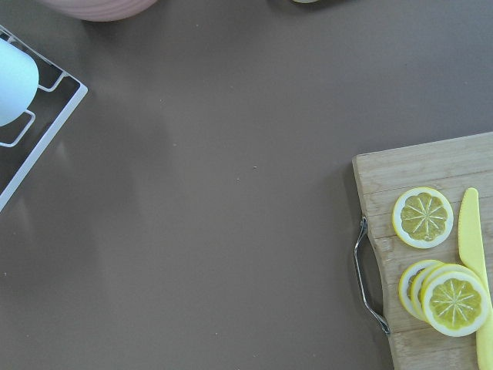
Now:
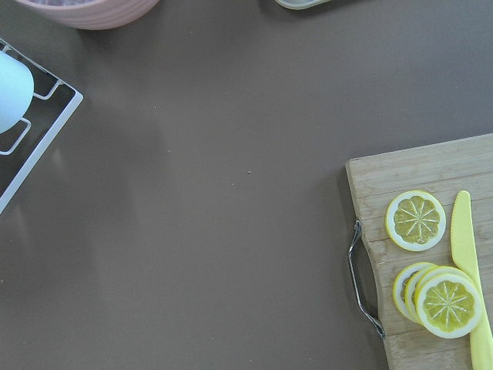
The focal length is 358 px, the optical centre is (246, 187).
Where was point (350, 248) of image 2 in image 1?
[356, 245]
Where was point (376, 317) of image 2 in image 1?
[381, 315]
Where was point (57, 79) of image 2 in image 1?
[62, 71]
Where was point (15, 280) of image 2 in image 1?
[19, 274]
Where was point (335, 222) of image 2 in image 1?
[341, 218]
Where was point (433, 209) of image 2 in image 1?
[440, 206]
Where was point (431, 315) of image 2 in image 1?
[438, 313]
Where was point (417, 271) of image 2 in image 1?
[424, 269]
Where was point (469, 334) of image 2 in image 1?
[475, 333]
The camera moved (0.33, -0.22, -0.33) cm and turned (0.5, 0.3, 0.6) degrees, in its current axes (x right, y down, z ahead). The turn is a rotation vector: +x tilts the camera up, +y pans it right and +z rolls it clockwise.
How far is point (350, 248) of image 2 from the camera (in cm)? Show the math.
In image 1: (356, 245)
Lens distortion: small
Without the rotation = (356, 245) rotated by (-0.5, -0.3, -0.6) degrees = (355, 247)
Parallax in x = 355 − 350 = 5 px, too small to triangulate
Depth ≈ 36.3 cm
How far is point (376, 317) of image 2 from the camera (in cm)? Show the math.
In image 1: (381, 315)
Lens distortion: small
Without the rotation = (381, 315) rotated by (-0.5, -0.3, -0.6) degrees = (381, 317)
Parallax in x = 381 − 376 = 5 px, too small to triangulate
Depth ≈ 35.6 cm
